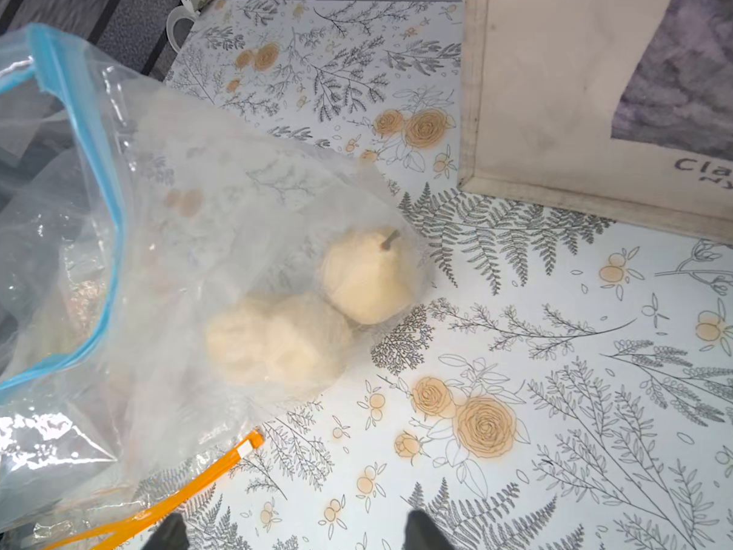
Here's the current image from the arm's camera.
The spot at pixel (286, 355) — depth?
0.253 metres

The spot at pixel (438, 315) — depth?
0.343 metres

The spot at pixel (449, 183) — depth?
0.381 metres

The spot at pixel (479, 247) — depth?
0.352 metres

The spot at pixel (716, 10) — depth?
0.190 metres

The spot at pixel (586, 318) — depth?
0.311 metres

